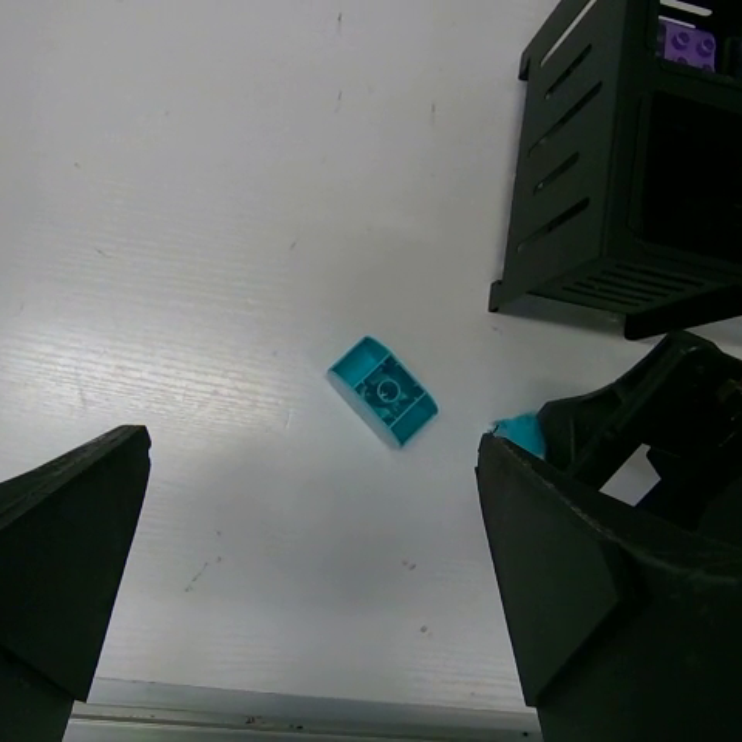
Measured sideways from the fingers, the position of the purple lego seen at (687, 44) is 205 mm right.
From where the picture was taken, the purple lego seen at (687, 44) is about 343 mm away.
